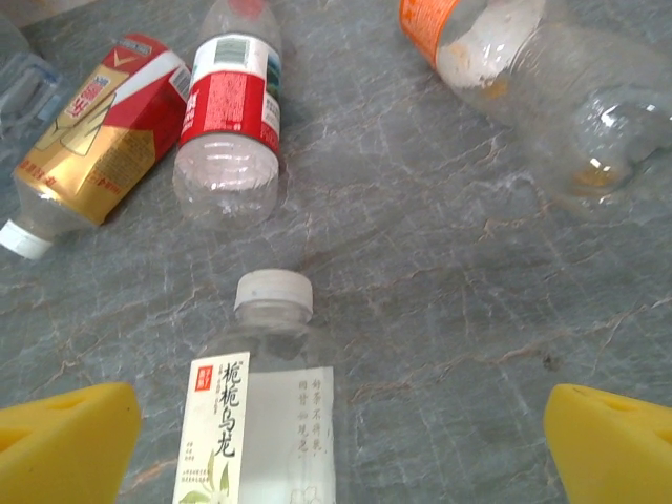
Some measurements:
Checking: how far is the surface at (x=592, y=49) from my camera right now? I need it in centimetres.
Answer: 17.4
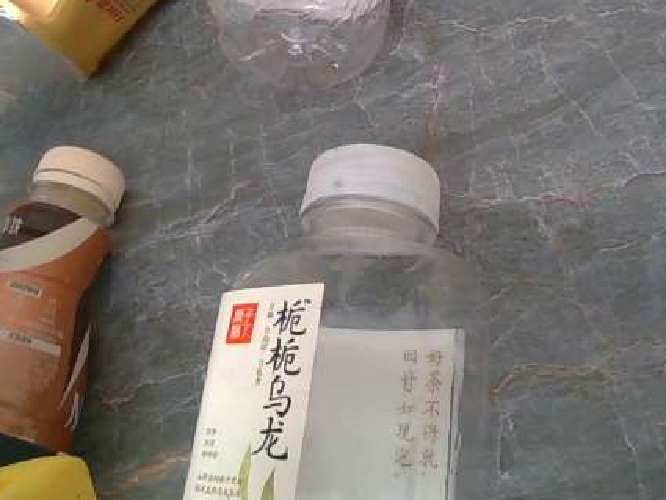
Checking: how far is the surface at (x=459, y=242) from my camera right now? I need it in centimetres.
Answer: 19.3
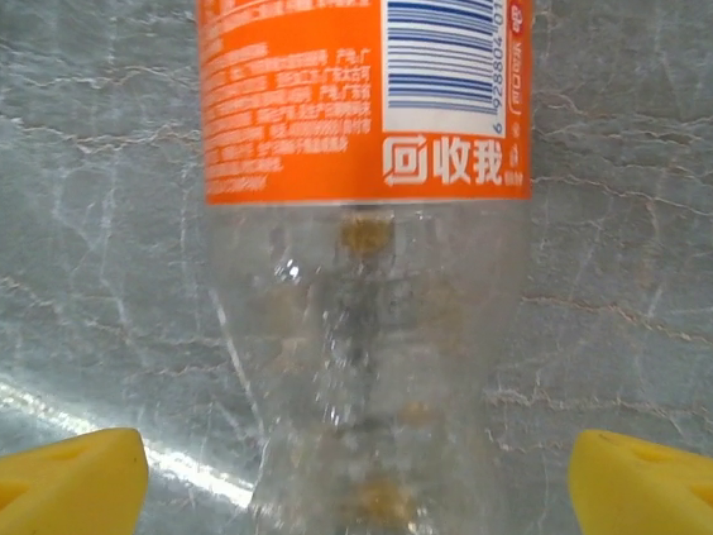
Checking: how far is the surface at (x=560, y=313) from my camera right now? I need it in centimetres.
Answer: 15.1
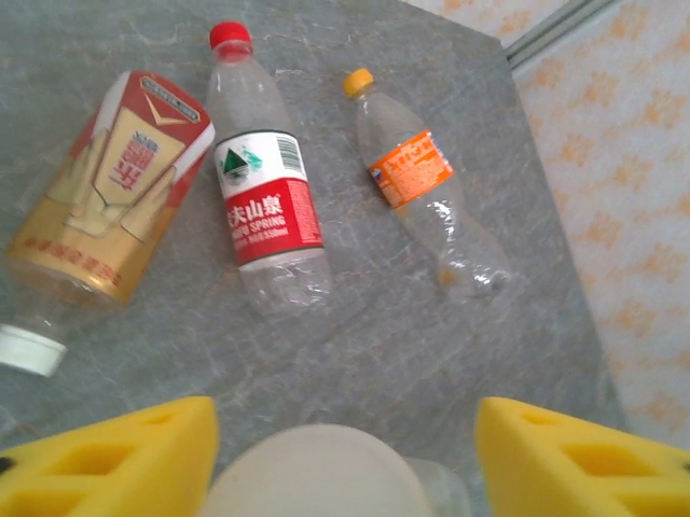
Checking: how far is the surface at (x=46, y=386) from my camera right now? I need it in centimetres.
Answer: 24.0
